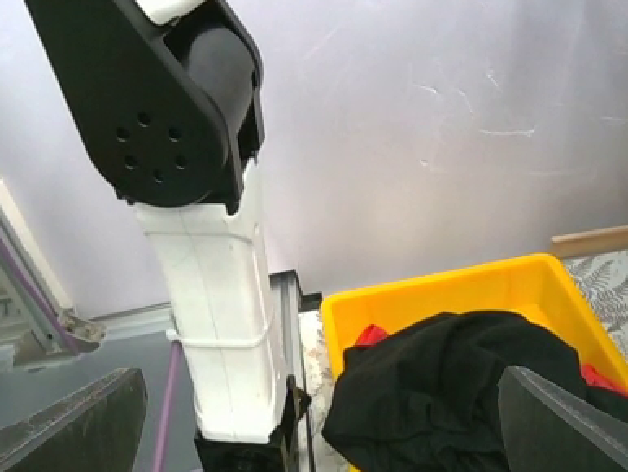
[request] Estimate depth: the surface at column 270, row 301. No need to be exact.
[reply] 40 centimeters
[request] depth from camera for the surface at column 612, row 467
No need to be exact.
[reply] 9 centimeters
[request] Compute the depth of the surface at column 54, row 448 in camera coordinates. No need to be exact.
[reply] 10 centimeters
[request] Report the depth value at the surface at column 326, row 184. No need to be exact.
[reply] 73 centimeters
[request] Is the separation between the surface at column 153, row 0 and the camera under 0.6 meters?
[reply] yes
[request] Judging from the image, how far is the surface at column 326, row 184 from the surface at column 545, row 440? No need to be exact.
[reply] 63 centimeters
